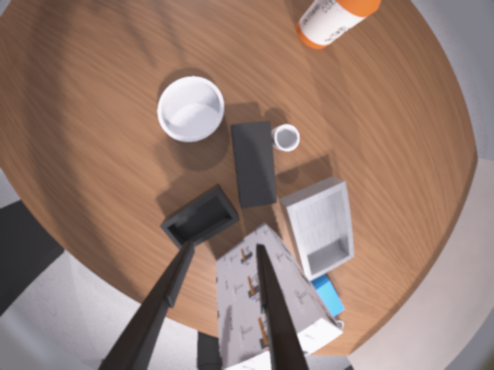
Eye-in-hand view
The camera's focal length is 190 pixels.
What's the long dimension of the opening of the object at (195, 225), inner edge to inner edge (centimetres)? approximately 7.5 cm
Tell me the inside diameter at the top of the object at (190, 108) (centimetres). approximately 7.0 cm
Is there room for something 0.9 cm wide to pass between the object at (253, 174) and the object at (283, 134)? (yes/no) no
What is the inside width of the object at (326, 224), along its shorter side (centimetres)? approximately 7.2 cm
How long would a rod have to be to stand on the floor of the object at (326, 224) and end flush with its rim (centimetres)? approximately 2.5 cm
